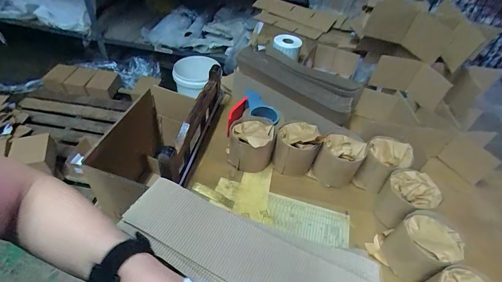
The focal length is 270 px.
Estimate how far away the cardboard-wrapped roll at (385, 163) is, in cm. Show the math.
Endpoints: (395, 138), (372, 192)
Actual size ≈ 13.7 cm
Size in pixels = √((395 − 372)² + (192 − 138)²) = 59 px
Distance from the camera = focal length × actual size / size in pixels = 270 × 13.7 / 59 = 62.7 cm
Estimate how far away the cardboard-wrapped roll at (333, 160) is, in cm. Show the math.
Endpoints: (349, 136), (325, 186)
Actual size ≈ 12.9 cm
Size in pixels = √((349 − 325)² + (186 − 136)²) = 55 px
Distance from the camera = focal length × actual size / size in pixels = 270 × 12.9 / 55 = 63.3 cm
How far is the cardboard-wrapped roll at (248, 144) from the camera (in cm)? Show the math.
Endpoints: (248, 109), (248, 172)
Actual size ≈ 15.1 cm
Size in pixels = 172 − 109 = 63 px
Distance from the camera = focal length × actual size / size in pixels = 270 × 15.1 / 63 = 64.7 cm
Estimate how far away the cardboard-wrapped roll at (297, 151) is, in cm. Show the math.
Endpoints: (296, 121), (296, 176)
Actual size ≈ 13.3 cm
Size in pixels = 176 − 121 = 55 px
Distance from the camera = focal length × actual size / size in pixels = 270 × 13.3 / 55 = 65.3 cm
